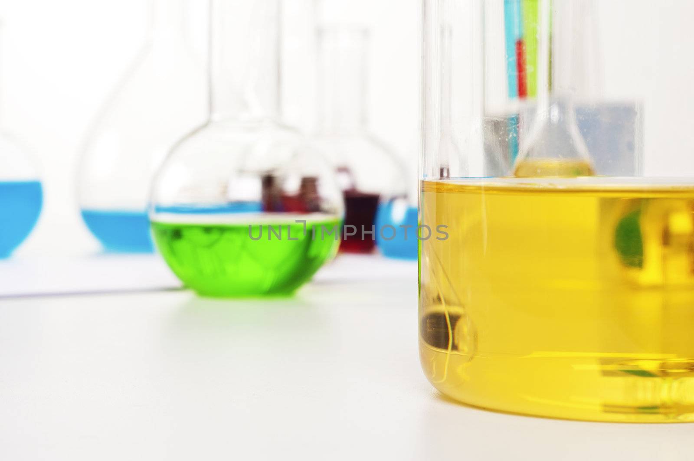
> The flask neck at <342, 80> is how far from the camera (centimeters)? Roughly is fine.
76cm
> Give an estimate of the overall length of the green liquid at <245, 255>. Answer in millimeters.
76mm
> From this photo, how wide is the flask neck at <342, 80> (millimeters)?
28mm
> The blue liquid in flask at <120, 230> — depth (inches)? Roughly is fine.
29in
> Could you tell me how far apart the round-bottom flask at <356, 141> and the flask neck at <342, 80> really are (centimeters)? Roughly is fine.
4cm
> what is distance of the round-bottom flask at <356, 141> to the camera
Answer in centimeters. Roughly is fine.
76cm
